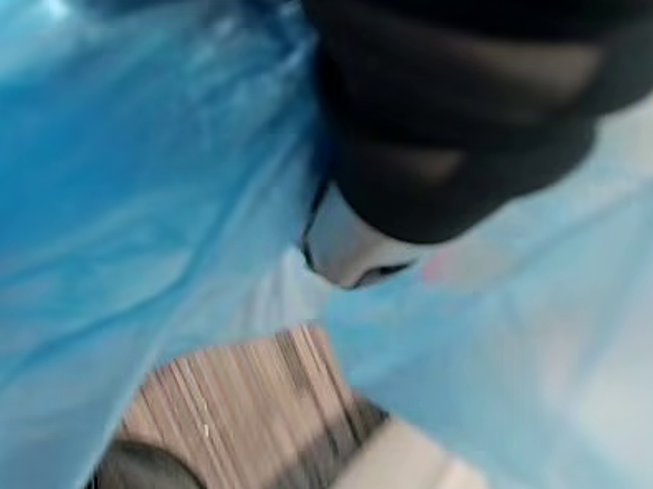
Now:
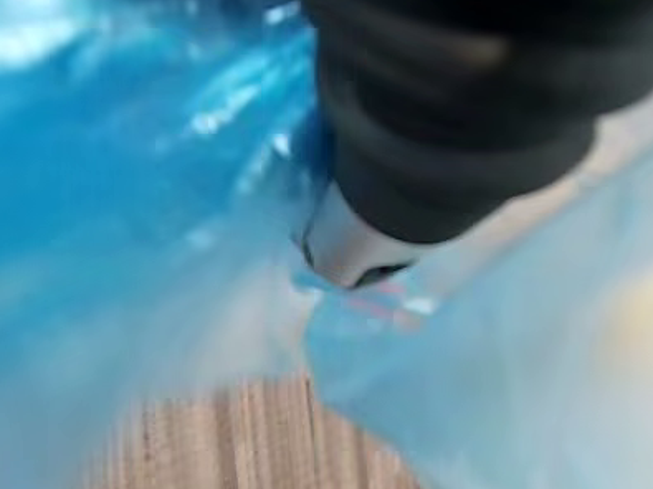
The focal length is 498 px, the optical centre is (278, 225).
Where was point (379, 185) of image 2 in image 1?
on the gripper
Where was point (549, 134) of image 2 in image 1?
on the gripper
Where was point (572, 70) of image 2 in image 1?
on the gripper
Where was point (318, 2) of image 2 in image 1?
on the gripper
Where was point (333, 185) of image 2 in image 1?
on the gripper
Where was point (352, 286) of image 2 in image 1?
on the gripper
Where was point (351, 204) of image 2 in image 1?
on the gripper
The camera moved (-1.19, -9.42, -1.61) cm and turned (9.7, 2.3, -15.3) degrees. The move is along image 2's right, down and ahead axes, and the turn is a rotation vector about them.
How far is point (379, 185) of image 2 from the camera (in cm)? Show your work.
Same point in image 1: it moves with the camera, so can't triangulate
Depth by eye ≈ 7.4 cm
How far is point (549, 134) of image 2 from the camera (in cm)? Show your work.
Same point in image 1: it moves with the camera, so can't triangulate
Depth by eye ≈ 5.4 cm
